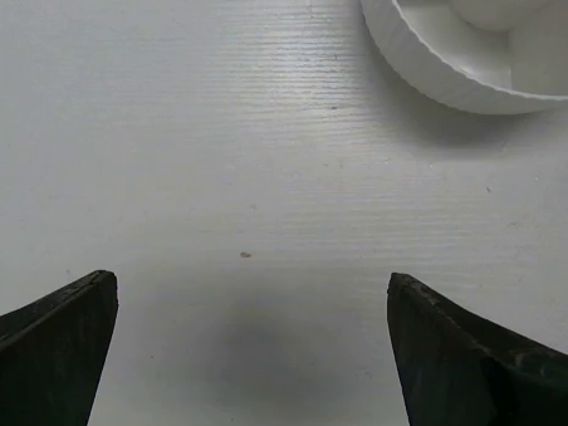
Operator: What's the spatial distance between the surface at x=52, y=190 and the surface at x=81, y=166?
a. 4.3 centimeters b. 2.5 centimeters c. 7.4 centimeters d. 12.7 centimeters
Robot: b
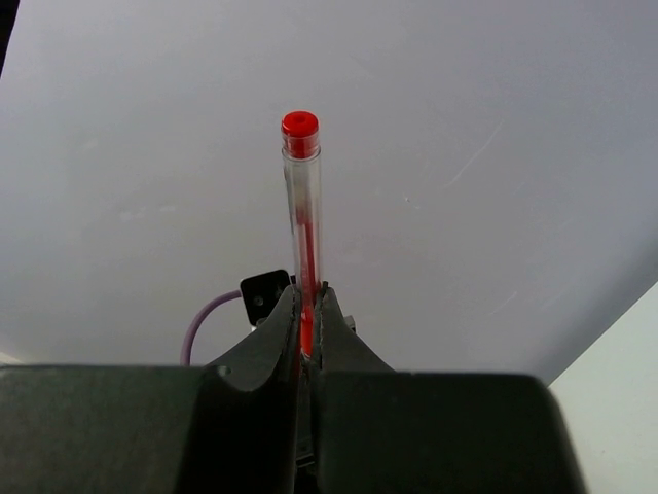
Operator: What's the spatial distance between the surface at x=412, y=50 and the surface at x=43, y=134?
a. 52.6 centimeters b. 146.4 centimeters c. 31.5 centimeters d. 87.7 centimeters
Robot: a
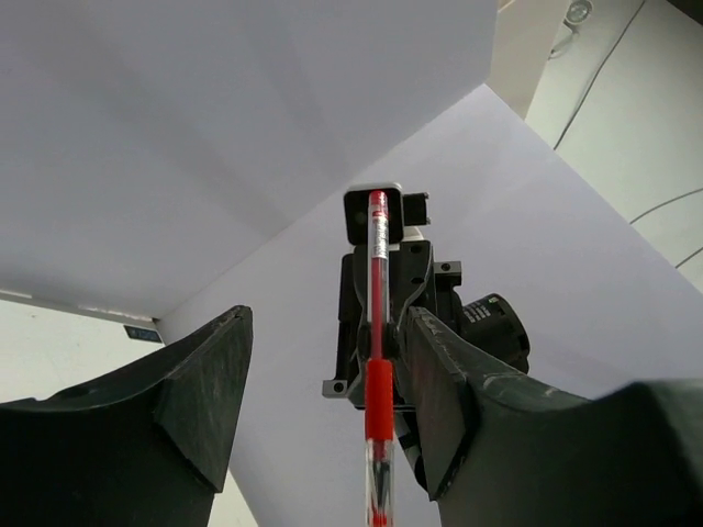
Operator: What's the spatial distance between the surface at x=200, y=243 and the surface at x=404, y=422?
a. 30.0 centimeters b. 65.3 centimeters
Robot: b
